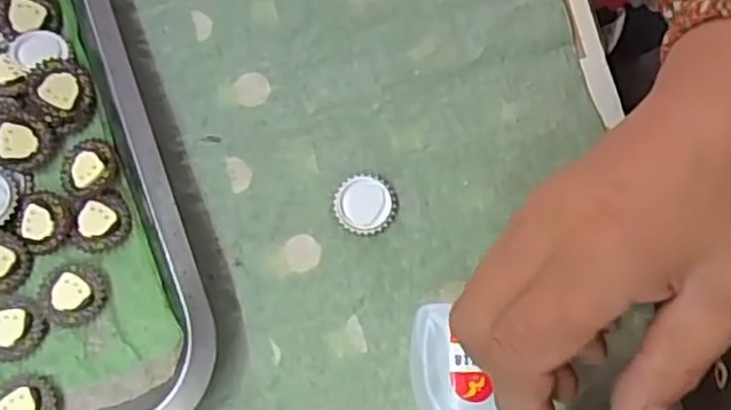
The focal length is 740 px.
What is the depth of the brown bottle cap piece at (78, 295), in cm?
32.7
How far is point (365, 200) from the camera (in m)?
0.340
